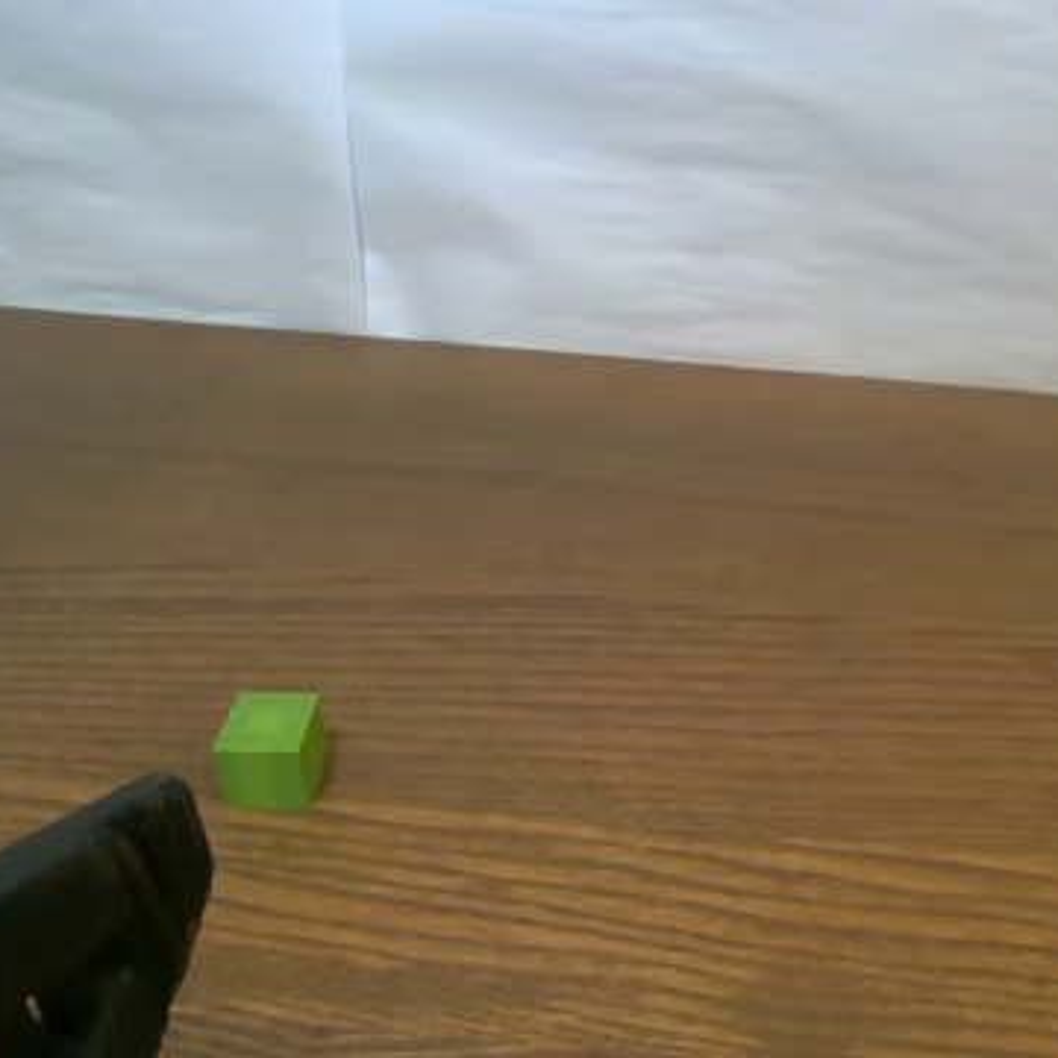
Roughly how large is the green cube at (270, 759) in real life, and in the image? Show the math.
Actual size ≈ 3.7 cm
Edges: (270, 692), (270, 806)
Size in pixels = 806 - 692 = 114 px
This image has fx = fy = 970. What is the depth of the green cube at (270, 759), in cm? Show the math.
Depth = focal length × actual size / size in pixels = 970 × 3.7 / 114 = 31.5 cm
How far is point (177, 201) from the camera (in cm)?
60.1
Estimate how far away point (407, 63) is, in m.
0.549
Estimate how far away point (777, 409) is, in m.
0.587
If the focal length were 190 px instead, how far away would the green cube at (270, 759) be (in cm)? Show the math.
Depth = focal length × actual size / size in pixels = 190 × 3.7 / 114 = 6.2 cm
